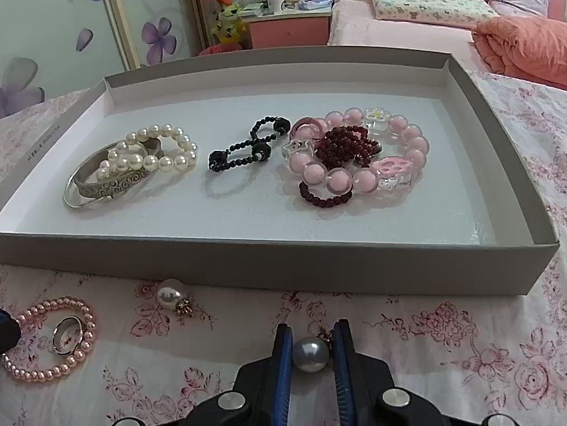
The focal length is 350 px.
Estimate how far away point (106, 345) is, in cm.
13.0
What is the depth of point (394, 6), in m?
1.33
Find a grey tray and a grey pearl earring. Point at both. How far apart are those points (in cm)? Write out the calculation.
Grey tray: at (257, 264), depth ≈ 12.7 cm
Grey pearl earring: at (311, 352), depth ≈ 11.7 cm
Difference in the image plane ≈ 3.6 cm
Depth difference = 12.7 - 11.7 = 1.0 cm
Distance = sqrt(difference in the image plane^2 + depth difference^2) = sqrt(3.6^2 + 1.0^2) = 3.7 cm
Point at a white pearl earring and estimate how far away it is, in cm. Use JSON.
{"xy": [171, 295], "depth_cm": 13.5}
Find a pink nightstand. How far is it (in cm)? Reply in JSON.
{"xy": [288, 27], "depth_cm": 158.6}
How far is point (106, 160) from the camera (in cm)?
20.8
